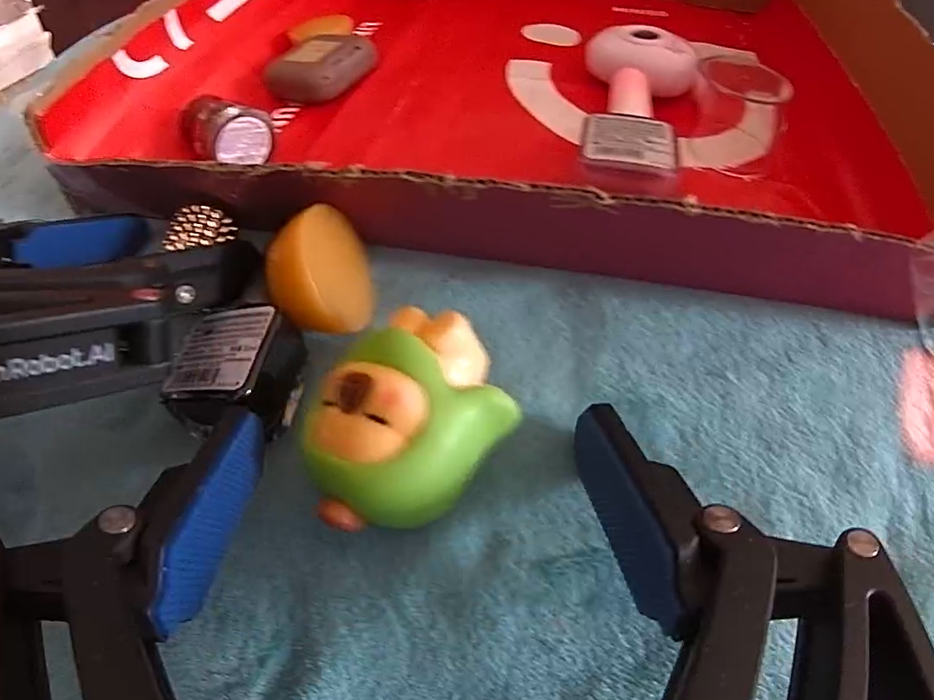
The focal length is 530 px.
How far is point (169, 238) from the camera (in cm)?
16.7
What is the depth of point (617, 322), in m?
0.142
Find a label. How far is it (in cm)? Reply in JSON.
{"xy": [220, 351], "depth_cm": 12.8}
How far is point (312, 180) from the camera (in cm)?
14.4
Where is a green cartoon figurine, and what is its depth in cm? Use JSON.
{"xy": [403, 421], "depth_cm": 9.7}
